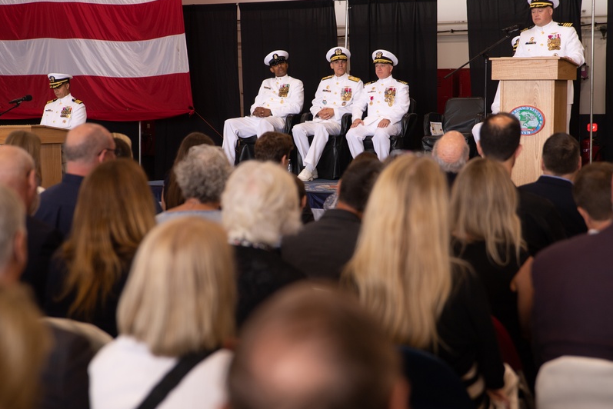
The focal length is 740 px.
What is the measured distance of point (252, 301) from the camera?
199 cm

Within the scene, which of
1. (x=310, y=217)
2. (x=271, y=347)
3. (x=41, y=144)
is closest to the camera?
(x=271, y=347)

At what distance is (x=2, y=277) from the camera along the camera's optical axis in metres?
1.66

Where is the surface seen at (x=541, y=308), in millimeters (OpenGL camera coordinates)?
(600, -266, -1889)

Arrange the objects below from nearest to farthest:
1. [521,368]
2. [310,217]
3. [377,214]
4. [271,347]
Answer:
1. [271,347]
2. [377,214]
3. [521,368]
4. [310,217]

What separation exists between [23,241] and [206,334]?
604 millimetres

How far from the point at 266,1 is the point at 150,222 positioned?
7673 mm

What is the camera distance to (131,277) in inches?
56.7

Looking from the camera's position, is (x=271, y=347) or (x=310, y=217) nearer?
(x=271, y=347)

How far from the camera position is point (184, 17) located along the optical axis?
9.51 m

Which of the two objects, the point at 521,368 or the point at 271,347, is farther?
the point at 521,368

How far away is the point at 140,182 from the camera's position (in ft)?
7.49

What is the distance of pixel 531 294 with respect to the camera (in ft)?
7.65

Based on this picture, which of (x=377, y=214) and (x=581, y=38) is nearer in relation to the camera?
(x=377, y=214)

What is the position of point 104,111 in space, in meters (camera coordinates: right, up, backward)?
(-2.44, 1.13, -9.06)

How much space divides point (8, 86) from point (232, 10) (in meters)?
2.95

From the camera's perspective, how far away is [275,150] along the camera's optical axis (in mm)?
4509

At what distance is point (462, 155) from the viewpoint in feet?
12.9

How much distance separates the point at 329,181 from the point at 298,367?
6.83 m

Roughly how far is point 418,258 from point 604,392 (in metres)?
0.51

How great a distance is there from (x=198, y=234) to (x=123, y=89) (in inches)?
317

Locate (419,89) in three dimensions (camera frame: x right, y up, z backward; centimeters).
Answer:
(126, 129, -828)

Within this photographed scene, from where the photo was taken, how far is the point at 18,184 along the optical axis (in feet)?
9.09
